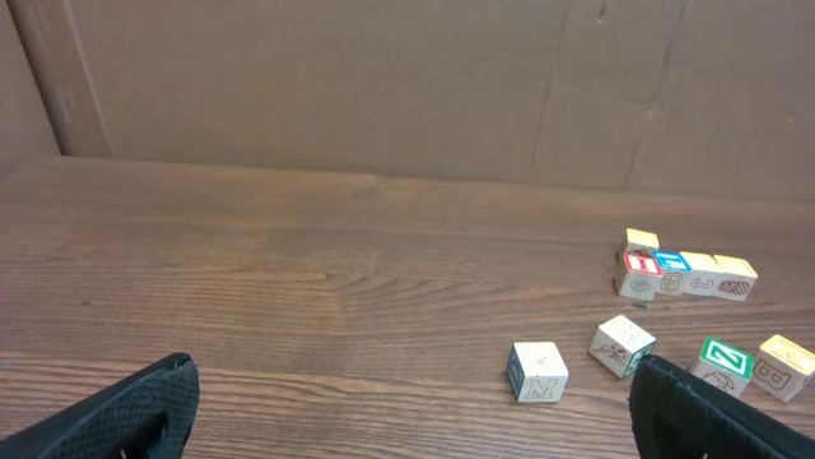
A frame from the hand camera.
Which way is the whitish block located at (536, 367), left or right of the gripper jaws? Right
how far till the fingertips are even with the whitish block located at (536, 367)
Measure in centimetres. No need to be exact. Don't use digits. Fourteen centimetres
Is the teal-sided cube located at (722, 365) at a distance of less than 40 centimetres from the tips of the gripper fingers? Yes
